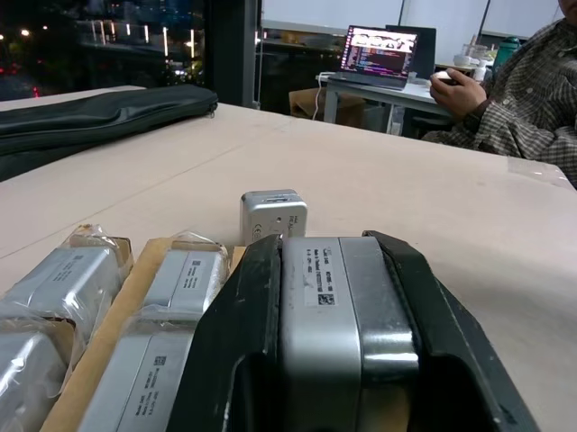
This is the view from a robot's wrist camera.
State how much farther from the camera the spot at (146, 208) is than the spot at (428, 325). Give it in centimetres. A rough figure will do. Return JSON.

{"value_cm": 22}

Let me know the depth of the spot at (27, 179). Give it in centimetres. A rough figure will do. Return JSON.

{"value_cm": 31}

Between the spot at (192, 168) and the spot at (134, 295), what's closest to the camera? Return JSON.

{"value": "spot at (134, 295)"}

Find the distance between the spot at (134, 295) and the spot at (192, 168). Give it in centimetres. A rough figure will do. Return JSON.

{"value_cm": 24}

